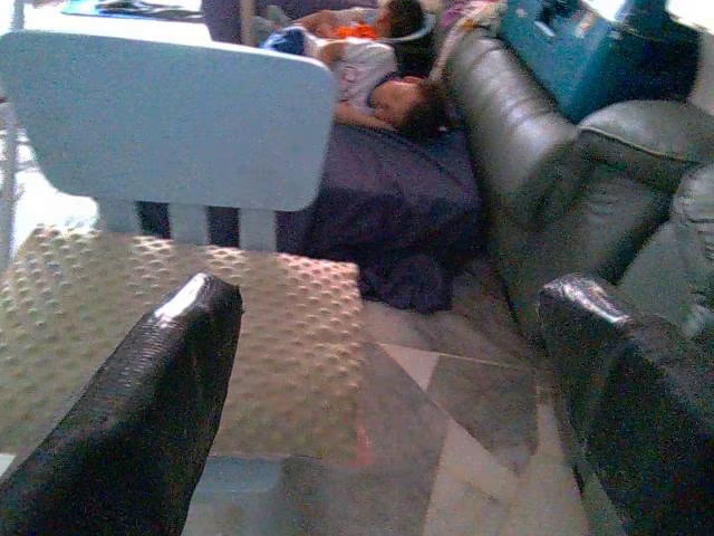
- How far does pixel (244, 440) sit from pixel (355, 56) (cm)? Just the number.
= 106.1
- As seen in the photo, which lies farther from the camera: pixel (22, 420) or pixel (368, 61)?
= pixel (368, 61)
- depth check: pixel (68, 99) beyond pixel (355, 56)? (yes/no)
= No
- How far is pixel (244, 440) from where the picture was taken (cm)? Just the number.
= 44.8
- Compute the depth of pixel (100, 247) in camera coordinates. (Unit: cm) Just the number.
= 56.0
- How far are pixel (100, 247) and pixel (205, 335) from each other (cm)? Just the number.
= 56.2
